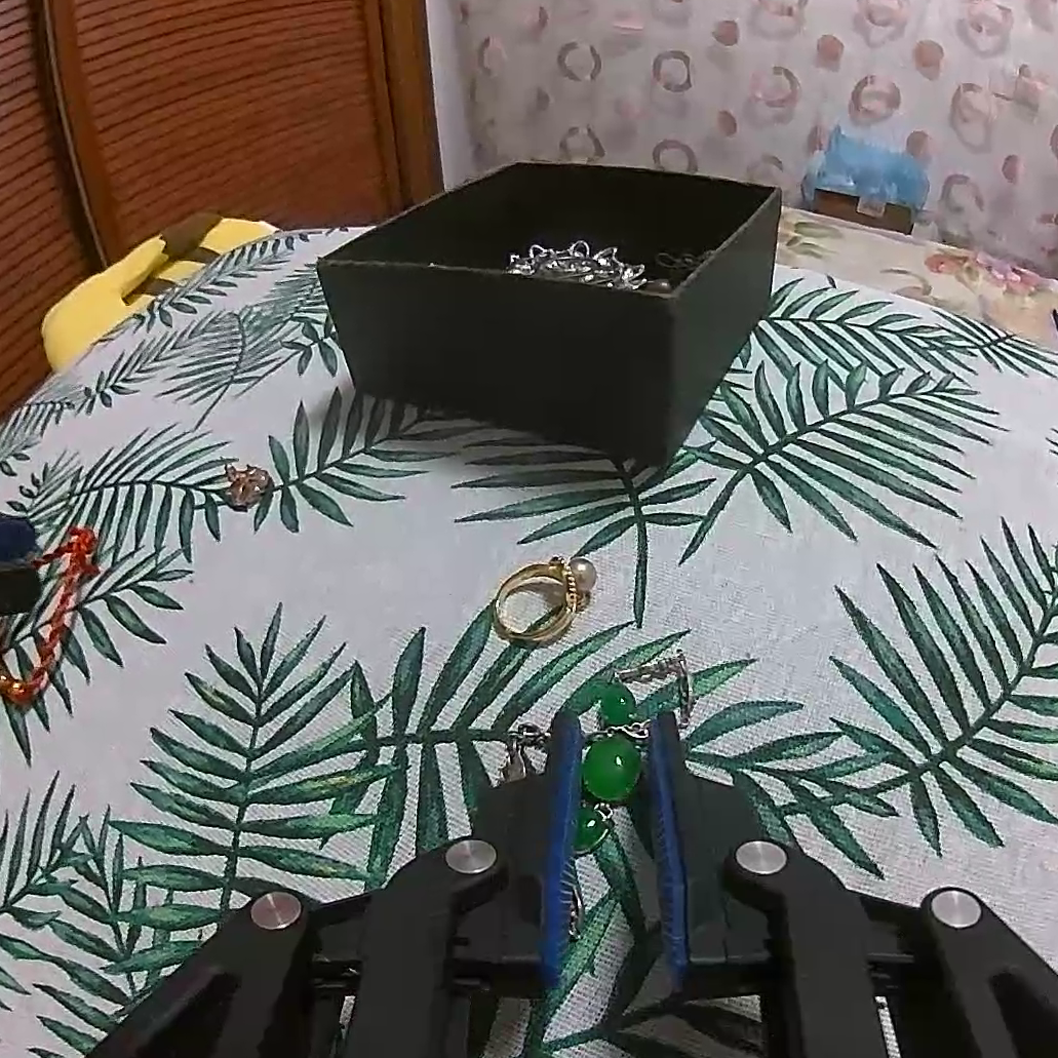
Q: To move the small pinkish trinket at (246, 484) to the centre of the picture, should it be slid left or right?
A: right
Q: Counting objects from the left edge of the photo, would the pearl at (539, 599) be counted before the small pinkish trinket at (246, 484)?
A: no
